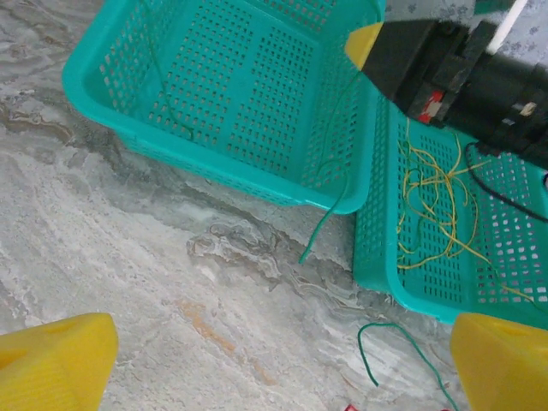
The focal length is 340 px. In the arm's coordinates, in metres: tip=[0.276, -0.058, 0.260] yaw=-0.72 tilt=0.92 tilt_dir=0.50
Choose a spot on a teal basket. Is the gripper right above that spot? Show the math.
Teal basket: at (252, 73)
Spot straight below the gripper: (170, 343)
Error right in the image ~ 0.062 m
Error up in the image ~ 0.327 m
Image right, in the arm's axes = (cos(yaw), sin(yaw)) = (cos(-0.72), sin(-0.72)) = (0.752, -0.659)
Image up, in the arm's axes = (-sin(yaw), cos(yaw)) = (0.659, 0.752)
Move = error right * image right + error up * image up = 0.062 * (0.752, -0.659) + 0.327 * (0.659, 0.752) = (0.262, 0.205) m
Target = tip + move = (0.276, -0.058) + (0.262, 0.205) = (0.538, 0.147) m
Distance to move = sqrt(0.262**2 + 0.205**2) = 0.333 m
Lined up (within 0.02 m)? 0.333 >= 0.02, so no
